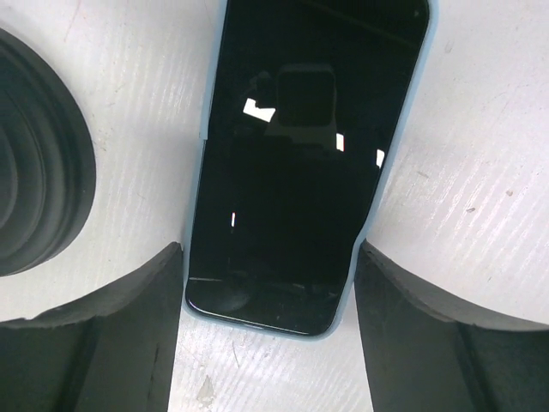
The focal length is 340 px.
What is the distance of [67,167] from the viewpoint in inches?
5.42

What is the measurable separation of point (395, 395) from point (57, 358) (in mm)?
85

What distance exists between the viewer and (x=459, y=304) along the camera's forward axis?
0.266 ft

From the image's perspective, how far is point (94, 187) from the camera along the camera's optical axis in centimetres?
14.8

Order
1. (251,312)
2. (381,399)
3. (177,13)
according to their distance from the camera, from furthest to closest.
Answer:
(251,312)
(177,13)
(381,399)

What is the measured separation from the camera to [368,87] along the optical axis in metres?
0.124

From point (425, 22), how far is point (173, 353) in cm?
14.9

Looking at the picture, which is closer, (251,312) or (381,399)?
(381,399)

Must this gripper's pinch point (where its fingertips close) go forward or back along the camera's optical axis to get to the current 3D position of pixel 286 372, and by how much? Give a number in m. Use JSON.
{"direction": "forward", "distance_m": 0.024}

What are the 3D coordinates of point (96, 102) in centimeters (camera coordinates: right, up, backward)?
(-7.5, 4.5, -13.9)

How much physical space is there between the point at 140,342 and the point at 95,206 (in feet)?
0.285

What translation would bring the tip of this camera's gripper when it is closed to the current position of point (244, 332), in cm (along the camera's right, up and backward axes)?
(-1.4, -4.4, -1.8)

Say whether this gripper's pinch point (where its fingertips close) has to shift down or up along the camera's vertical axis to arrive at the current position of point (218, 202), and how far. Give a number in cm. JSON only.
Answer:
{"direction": "up", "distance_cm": 2.1}

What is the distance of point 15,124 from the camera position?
132 mm

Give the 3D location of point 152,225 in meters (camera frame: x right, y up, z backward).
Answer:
(-0.057, -0.007, -0.153)

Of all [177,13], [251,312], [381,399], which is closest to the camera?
[381,399]

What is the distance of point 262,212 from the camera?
140 millimetres

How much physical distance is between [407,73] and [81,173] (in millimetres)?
137

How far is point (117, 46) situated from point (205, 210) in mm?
74

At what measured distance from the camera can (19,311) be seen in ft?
0.561

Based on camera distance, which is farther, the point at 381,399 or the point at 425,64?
the point at 425,64

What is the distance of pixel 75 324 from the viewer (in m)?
0.063

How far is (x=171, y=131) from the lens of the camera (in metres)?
0.141

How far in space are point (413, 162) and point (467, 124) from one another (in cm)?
2.6

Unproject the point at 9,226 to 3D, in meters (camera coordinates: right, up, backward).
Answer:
(-0.113, -0.007, -0.141)

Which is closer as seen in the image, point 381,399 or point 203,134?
point 381,399

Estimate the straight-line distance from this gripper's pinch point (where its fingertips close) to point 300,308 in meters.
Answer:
0.030
